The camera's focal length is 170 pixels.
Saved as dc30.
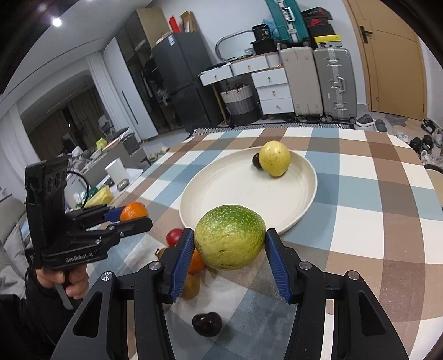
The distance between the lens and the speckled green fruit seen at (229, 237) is 102 millimetres.
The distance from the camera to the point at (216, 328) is 113 millimetres.
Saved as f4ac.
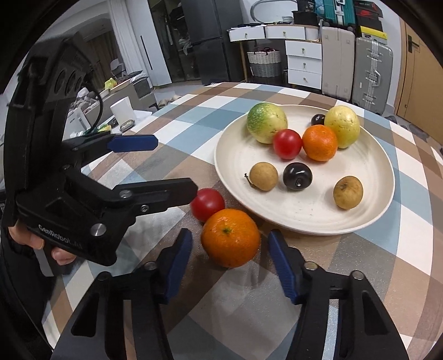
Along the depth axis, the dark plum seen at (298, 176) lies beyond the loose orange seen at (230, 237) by 33 millimetres.
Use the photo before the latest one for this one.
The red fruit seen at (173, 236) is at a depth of 204 millimetres.
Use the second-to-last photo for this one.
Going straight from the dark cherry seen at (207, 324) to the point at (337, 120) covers 1886 millimetres.
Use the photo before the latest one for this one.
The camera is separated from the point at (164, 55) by 1654 millimetres.
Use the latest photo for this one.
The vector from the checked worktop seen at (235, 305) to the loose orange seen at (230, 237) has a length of 53 millimetres.
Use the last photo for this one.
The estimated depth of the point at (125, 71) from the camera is 2612 millimetres.
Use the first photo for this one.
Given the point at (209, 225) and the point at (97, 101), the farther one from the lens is the point at (97, 101).
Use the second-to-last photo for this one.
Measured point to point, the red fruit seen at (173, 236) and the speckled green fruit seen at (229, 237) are 128 millimetres apart.
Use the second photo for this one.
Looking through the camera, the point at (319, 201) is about 143 millimetres away.
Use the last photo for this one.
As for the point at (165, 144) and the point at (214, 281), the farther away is the point at (165, 144).
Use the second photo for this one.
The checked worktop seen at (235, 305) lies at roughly 103 millimetres from the camera.
